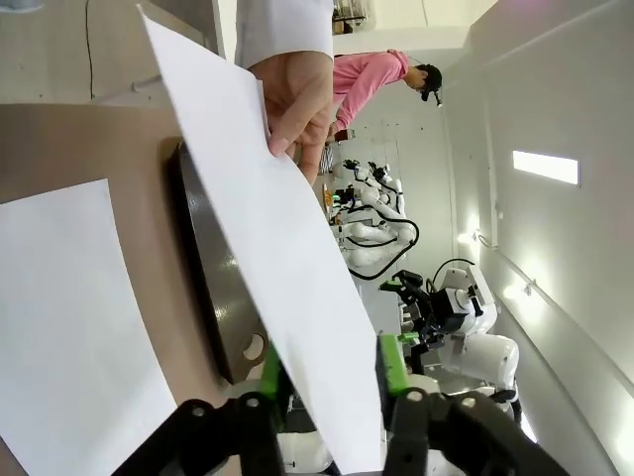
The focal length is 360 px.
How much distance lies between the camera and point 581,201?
209.8 cm

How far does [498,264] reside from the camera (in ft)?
12.385

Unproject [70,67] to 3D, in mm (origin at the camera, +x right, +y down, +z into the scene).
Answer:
(-1077, -760, 1181)

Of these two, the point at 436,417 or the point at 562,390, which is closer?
the point at 436,417

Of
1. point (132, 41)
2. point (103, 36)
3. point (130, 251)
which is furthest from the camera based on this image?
point (132, 41)

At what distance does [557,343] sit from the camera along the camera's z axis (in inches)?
100.20

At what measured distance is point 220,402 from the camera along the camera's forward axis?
51.3 cm

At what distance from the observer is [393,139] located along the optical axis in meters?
5.110

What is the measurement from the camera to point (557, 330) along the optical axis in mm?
2541

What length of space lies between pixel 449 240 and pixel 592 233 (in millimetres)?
3305

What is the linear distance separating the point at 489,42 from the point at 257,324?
3.653m

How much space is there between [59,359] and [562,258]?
3148 millimetres

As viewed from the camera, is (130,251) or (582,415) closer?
(130,251)

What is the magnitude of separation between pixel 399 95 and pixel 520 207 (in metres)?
2.712

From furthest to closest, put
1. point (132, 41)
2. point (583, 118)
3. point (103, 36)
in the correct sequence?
1. point (583, 118)
2. point (132, 41)
3. point (103, 36)

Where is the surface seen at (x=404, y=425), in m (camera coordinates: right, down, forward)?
(0.024, 0.050, 0.086)

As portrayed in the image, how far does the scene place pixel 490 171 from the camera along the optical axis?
3.638 meters

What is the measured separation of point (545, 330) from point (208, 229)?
327.8 centimetres

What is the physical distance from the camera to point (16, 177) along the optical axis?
0.655 ft

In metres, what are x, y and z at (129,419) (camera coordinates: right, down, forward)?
(-0.188, 0.181, 0.296)

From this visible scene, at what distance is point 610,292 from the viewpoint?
5.946ft

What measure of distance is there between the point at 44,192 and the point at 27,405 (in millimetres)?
168
